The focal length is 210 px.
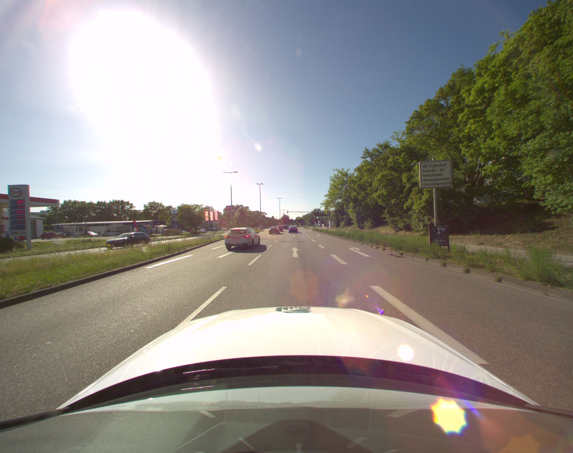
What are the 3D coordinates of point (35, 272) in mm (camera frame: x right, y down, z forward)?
(-7106, 1288, 5979)

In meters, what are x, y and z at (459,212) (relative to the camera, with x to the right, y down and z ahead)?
(10.19, -0.75, 12.94)

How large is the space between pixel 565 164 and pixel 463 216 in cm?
556

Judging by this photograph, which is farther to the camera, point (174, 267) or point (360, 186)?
point (360, 186)

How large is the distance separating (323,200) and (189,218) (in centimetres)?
3425

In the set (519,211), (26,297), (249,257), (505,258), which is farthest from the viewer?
(519,211)

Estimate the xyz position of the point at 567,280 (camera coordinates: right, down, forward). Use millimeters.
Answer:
(5696, 1116, 4411)

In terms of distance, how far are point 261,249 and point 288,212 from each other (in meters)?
50.1

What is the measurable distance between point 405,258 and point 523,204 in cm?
1062

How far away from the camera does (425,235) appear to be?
35.5 ft

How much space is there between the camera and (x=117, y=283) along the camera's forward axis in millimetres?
5841

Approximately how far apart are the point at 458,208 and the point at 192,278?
1503cm

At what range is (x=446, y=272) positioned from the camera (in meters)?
6.69

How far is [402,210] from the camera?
65.3 feet

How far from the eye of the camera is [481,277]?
6018 mm

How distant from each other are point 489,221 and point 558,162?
764 cm

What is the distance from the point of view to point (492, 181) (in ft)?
42.5

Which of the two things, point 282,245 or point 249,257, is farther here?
point 282,245

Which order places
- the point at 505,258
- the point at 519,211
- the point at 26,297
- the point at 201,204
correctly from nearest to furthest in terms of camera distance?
the point at 26,297 < the point at 505,258 < the point at 519,211 < the point at 201,204

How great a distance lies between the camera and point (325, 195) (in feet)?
165

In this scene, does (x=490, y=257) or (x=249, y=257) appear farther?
(x=249, y=257)

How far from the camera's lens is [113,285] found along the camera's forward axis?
5586mm

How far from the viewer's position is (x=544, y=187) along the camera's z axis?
32.0 ft
